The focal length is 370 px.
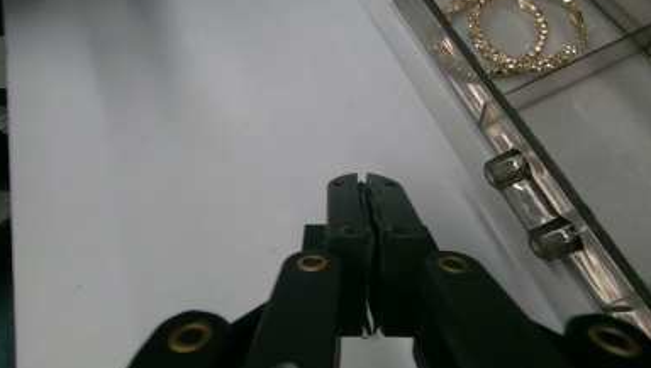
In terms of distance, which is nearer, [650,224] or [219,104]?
[650,224]

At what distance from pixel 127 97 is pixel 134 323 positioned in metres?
0.114

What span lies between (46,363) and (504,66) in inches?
8.71

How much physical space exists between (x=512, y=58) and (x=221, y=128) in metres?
0.129

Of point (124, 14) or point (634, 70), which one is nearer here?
point (634, 70)

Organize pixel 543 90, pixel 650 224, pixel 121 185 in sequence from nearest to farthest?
1. pixel 650 224
2. pixel 543 90
3. pixel 121 185

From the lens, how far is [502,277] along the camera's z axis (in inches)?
4.86

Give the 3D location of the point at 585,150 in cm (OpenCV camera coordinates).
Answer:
(9.3, -1.2, 13.1)

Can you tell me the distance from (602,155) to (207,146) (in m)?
0.157

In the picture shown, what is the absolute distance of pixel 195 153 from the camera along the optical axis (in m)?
0.170

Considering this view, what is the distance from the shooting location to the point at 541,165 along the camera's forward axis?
106 mm

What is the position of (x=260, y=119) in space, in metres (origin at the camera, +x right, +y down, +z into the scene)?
(-0.030, -0.029, 0.168)

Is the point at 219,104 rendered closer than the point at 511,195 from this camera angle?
No

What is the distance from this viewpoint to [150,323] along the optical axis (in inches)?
5.76

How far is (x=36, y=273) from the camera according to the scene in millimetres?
167

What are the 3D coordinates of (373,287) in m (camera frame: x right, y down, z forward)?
(0.009, 0.020, 0.072)

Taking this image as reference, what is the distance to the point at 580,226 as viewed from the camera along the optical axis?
10.1 cm

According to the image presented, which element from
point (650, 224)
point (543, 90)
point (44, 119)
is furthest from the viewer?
point (44, 119)

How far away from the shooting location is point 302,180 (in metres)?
0.152

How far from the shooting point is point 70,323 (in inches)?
6.08

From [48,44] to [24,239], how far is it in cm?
12.5

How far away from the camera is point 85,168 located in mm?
182

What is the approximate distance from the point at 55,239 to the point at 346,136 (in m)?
0.144
